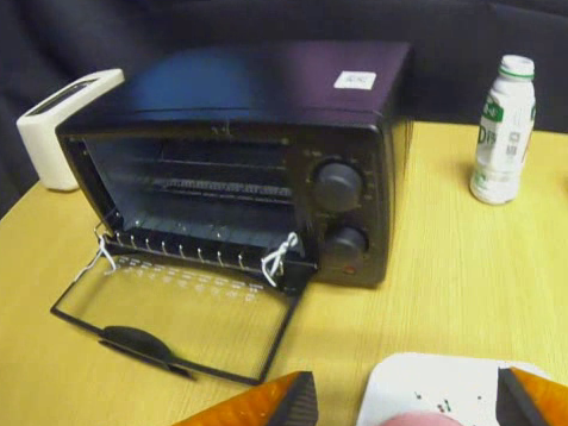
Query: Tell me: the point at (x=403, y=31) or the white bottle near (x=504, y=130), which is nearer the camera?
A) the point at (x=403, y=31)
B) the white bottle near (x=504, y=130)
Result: B
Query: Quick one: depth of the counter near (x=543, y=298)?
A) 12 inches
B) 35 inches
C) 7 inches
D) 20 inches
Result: A
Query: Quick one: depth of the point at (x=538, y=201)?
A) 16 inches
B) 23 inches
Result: A
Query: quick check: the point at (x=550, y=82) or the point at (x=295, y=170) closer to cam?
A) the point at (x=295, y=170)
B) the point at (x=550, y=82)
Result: A
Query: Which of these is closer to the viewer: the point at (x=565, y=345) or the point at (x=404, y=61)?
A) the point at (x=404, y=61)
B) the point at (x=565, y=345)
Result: B
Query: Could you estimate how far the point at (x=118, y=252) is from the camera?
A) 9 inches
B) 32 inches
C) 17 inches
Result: C
